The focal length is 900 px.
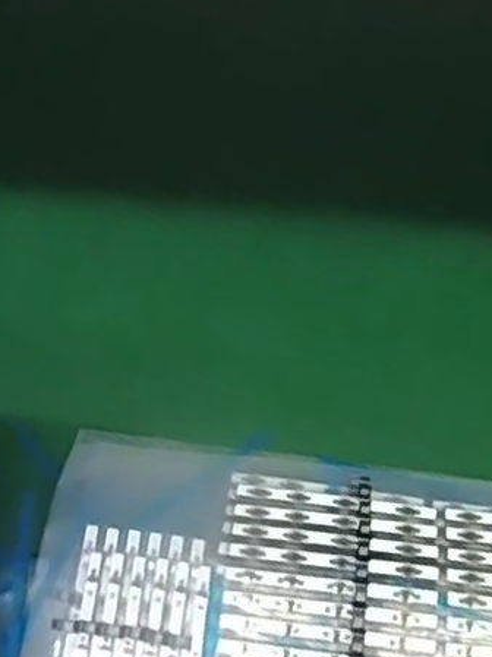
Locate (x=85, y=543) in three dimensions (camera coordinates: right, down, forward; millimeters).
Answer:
(-48, 64, 270)

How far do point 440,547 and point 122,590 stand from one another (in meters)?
0.093

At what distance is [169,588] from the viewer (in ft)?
0.864

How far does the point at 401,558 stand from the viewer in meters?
0.266

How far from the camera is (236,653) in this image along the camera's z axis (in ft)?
0.848

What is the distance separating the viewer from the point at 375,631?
25.8 centimetres

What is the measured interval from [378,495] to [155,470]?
7.0 centimetres

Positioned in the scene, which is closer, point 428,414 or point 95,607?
point 95,607

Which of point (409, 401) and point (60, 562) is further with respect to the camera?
point (409, 401)

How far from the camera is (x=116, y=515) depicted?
275 mm

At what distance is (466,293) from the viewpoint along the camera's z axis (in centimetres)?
33.8

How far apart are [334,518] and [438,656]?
1.84 inches

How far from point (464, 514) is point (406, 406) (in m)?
0.064

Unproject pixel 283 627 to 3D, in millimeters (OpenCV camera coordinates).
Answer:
(10, 85, 260)

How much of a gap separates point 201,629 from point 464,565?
0.256 ft

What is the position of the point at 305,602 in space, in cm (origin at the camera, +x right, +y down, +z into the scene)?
(1.7, 7.8, 26.2)

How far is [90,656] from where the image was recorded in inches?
10.14

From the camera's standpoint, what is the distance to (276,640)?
10.22 inches

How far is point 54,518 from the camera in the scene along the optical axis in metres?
0.275

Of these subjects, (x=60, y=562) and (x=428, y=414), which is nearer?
(x=60, y=562)

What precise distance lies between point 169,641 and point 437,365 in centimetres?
14.0
